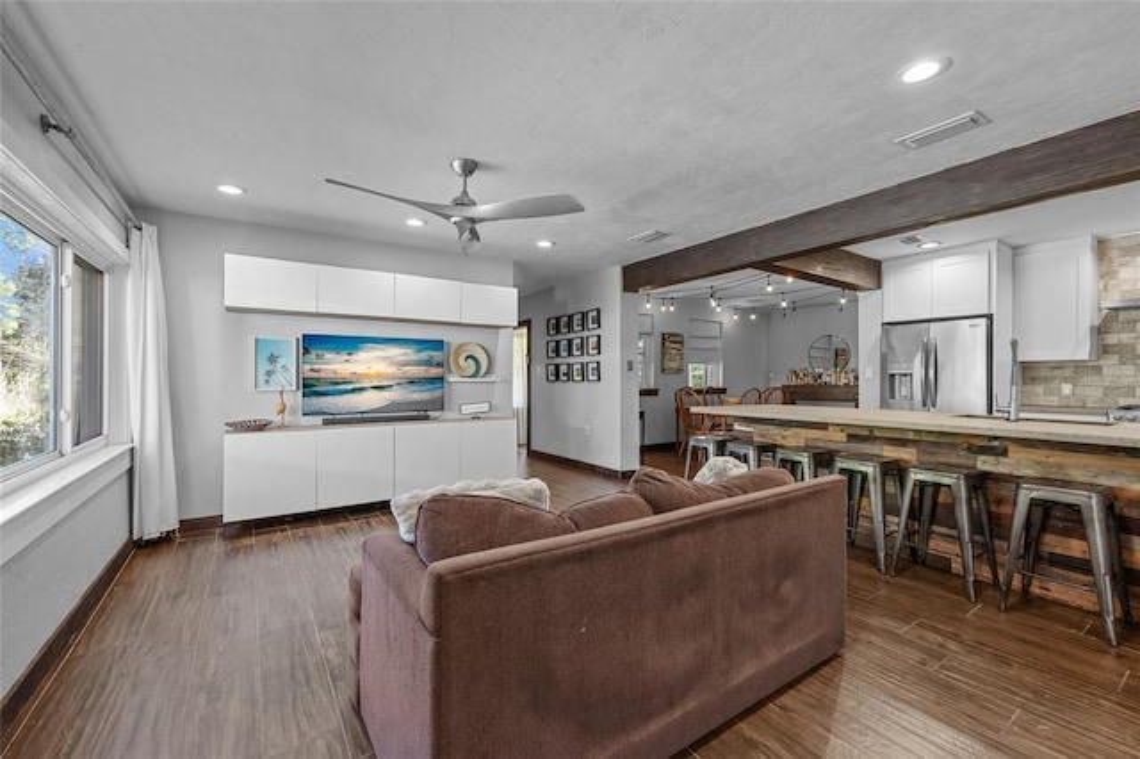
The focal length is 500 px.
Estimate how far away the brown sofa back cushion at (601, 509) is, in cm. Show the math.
Edges: (567, 519), (646, 502)
True span: about 25.3 cm
Span in the image = sqrt((646 - 567)^2 + (519 - 502)^2) = 81 px
Depth = focal length * true span / span in the image = 500 * 25.3 / 81 = 156.2 cm
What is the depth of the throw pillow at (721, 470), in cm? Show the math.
Edges: (693, 482), (746, 463)
True span: about 23.5 cm
Span in the image = sqrt((746 - 693)^2 + (482 - 463)^2) = 56 px
Depth = focal length * true span / span in the image = 500 * 23.5 / 56 = 209.8 cm
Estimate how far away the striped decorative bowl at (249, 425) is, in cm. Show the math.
Edges: (224, 425), (273, 422)
True span: about 38.0 cm
Span in the image = sqrt((273 - 224)^2 + (425 - 422)^2) = 49 px
Depth = focal length * true span / span in the image = 500 * 38.0 / 49 = 387.8 cm
